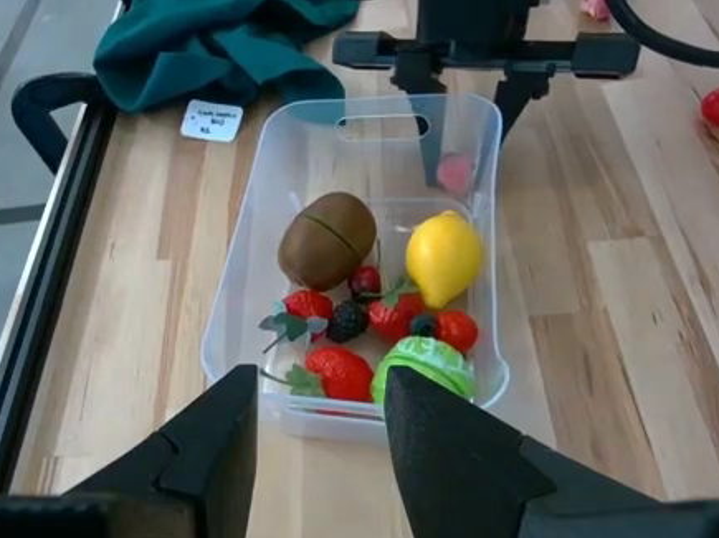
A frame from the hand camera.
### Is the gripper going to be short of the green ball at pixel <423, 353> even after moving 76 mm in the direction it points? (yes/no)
yes

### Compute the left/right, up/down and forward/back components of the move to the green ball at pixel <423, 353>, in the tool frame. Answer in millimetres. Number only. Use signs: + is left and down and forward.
-57, 55, 135

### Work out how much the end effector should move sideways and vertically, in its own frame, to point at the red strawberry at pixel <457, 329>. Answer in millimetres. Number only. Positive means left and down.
-84, 58

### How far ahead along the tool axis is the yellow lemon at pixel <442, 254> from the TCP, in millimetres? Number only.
190

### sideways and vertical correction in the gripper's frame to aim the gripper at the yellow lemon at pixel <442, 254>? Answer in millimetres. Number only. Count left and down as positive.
-77, 21

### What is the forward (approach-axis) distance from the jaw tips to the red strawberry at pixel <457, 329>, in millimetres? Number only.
172

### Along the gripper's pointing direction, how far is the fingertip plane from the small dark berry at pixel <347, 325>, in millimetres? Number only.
193

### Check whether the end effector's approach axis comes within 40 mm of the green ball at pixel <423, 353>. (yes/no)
no

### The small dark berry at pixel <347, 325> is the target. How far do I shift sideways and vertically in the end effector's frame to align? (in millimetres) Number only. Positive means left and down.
-27, 65

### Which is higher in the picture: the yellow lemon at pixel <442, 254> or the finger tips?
the yellow lemon at pixel <442, 254>

